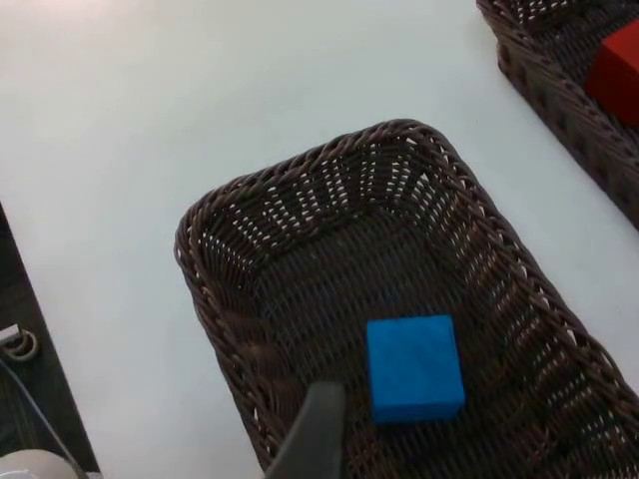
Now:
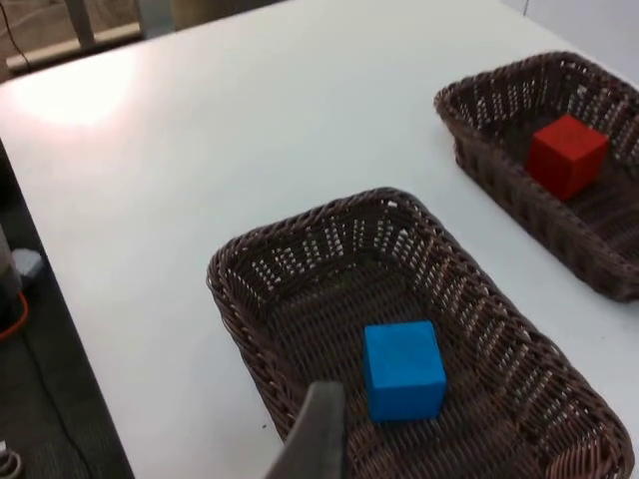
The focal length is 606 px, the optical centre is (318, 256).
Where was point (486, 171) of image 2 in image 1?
[536, 87]
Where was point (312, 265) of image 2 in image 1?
[308, 218]
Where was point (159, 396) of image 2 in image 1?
[129, 379]
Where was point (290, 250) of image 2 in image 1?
[281, 203]
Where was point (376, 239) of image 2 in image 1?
[390, 183]
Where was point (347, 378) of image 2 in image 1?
[347, 365]
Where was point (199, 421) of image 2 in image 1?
[174, 412]
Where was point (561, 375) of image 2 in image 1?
[608, 394]
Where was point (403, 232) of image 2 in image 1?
[424, 177]
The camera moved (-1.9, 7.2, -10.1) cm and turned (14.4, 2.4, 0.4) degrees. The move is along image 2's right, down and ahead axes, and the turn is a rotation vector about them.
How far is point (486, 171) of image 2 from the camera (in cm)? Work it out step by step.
Match in image 1: (536, 87)
Lens distortion: small
Corrected for the turn = (536, 87) rotated by (-14.4, -2.4, -0.4) degrees = (500, 243)
Parallax in y = 243 - 171 = 72 px
Pixels from centre = 243 - 256 = -13 px
Depth = (focal length · move down - pixels from centre · move ahead) / parallax = (606 · 7.2 - (-13) · (-10.1)) / 72 = (4363.2 - 131.3) / 72 = 4231.9 / 72 = 58.8 cm
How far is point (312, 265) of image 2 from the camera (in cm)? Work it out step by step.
Match in image 1: (308, 218)
Lens distortion: small
Corrected for the turn = (308, 218) rotated by (-14.4, -2.4, -0.4) degrees = (282, 372)
Parallax in y = 372 - 265 = 107 px
Pixels from centre = 372 - 256 = 116 px
Depth = (focal length · move down - pixels from centre · move ahead) / parallax = (606 · 7.2 - 116 · (-10.1)) / 107 = (4363.2 - (-1171.6)) / 107 = 5534.8 / 107 = 51.7 cm
